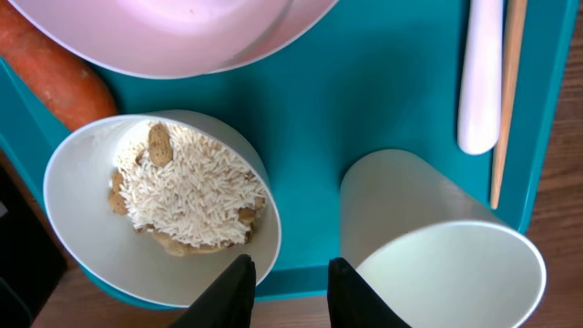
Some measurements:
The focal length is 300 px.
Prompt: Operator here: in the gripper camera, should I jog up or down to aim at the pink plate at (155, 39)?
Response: up

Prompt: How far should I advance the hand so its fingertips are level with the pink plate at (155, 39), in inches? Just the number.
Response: 3.0

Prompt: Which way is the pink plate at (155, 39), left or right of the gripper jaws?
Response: left

